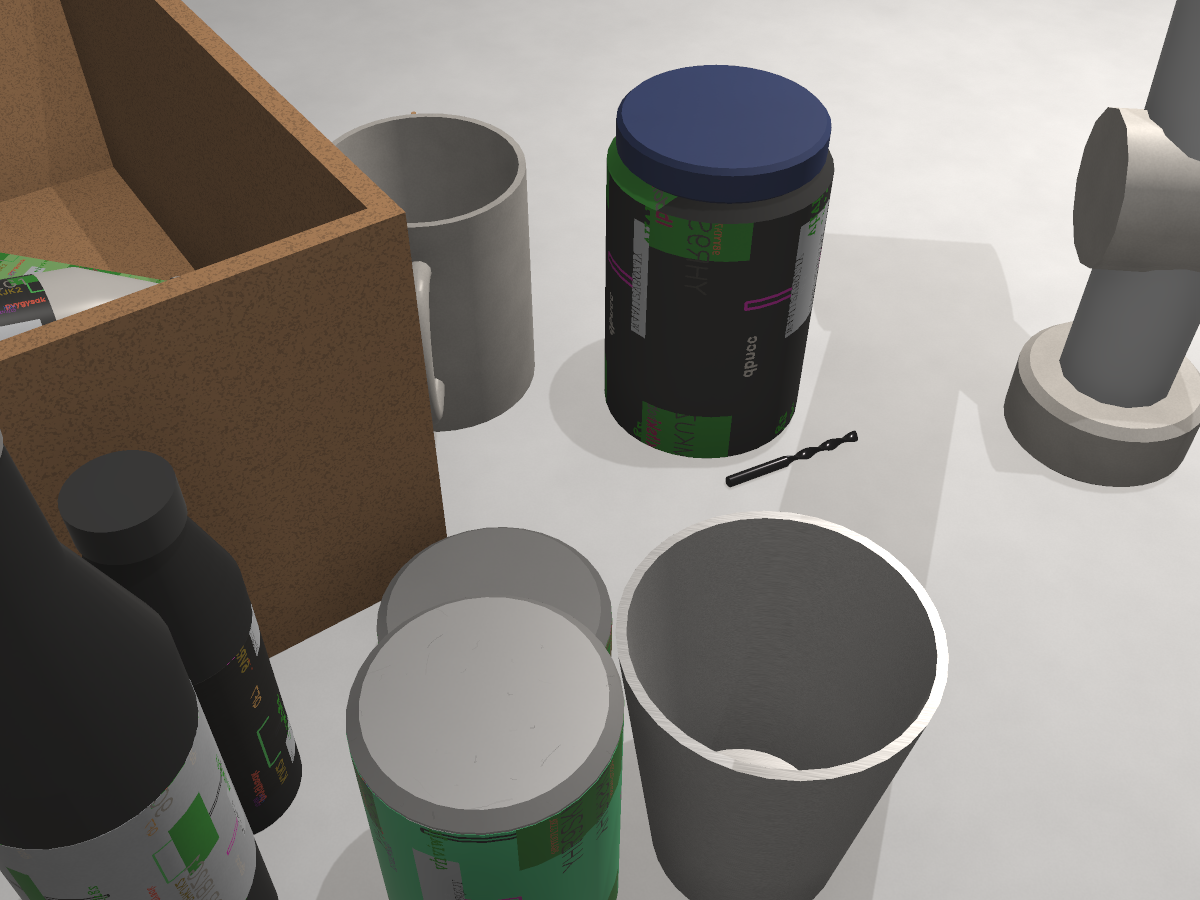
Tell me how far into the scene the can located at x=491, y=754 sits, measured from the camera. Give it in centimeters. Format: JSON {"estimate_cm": 30.5}
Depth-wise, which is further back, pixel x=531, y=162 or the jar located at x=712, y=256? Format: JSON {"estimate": "pixel x=531, y=162"}
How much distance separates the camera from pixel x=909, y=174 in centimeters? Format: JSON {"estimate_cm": 70.4}
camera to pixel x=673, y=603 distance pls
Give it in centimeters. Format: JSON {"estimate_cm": 36.8}
